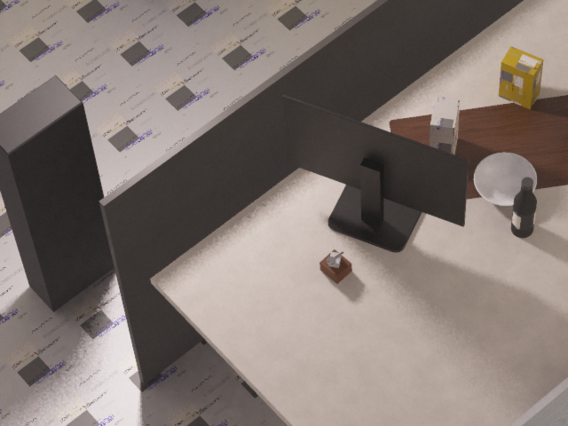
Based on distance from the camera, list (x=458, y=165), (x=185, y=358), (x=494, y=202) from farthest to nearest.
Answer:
(x=185, y=358) → (x=494, y=202) → (x=458, y=165)

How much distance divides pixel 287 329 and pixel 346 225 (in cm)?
34.1

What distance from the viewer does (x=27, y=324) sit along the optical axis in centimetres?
622.6

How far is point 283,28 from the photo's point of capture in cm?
677.3

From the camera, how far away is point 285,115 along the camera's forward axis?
16.944 ft

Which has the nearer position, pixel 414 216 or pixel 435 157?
pixel 435 157

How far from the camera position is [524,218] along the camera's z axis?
5257mm

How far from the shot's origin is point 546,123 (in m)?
5.527

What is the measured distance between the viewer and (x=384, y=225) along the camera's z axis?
5.368 m

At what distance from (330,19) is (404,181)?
5.627 feet

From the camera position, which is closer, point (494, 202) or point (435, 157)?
point (435, 157)

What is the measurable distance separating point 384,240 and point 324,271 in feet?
0.603

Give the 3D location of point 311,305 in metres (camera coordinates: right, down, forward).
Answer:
(0.070, 0.241, 5.263)

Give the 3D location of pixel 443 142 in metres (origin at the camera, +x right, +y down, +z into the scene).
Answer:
(0.424, -0.188, 5.379)

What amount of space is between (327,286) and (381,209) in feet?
0.801

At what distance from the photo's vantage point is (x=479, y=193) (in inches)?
211.51

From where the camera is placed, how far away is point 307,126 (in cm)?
516.0
